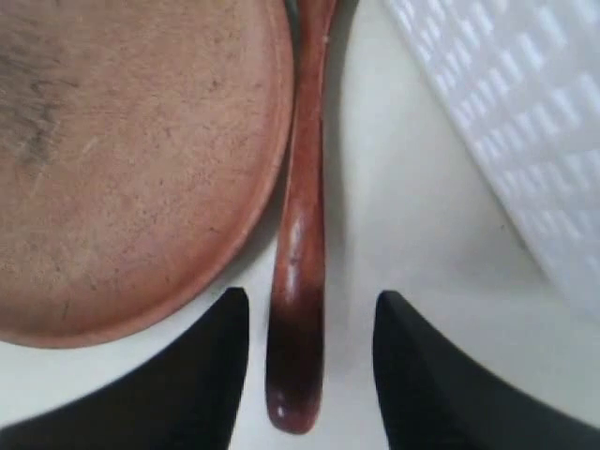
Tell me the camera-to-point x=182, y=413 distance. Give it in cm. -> approximately 6.2 centimeters
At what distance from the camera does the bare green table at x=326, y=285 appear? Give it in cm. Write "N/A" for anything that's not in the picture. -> N/A
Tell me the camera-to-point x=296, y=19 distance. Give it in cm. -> approximately 13.1 centimeters
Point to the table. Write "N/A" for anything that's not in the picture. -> x=403, y=217
